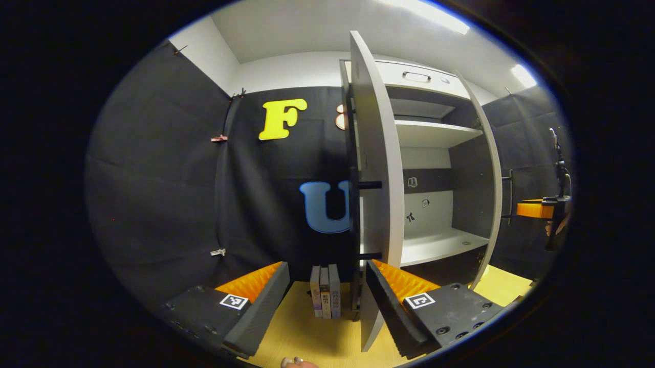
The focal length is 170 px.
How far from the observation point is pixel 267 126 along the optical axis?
78.9 cm

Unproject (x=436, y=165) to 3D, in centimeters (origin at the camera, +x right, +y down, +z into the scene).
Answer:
(51.3, -11.1, 63.1)

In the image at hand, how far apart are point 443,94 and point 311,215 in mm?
871

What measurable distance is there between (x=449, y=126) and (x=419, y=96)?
0.17 metres

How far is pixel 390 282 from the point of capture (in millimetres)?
95

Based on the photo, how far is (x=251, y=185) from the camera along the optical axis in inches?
29.35

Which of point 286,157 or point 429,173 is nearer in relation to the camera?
point 429,173

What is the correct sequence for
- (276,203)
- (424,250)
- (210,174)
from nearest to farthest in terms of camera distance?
(424,250) → (210,174) → (276,203)

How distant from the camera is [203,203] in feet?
1.80

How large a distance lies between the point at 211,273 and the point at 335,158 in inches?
35.39

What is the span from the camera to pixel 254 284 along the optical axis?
91 mm

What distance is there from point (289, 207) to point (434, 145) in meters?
0.78

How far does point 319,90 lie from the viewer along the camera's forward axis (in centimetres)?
89.3

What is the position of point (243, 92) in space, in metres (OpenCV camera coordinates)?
(-0.527, -0.685, 0.781)

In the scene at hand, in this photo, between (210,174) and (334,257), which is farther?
(334,257)

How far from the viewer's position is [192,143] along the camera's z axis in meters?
0.49

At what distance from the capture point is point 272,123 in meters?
0.80

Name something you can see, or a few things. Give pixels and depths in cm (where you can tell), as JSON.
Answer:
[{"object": "yellow table", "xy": [307, 337]}, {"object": "cabinet", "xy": [435, 134], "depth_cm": 47.0}, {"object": "drawer", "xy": [415, 77], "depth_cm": 38.9}]
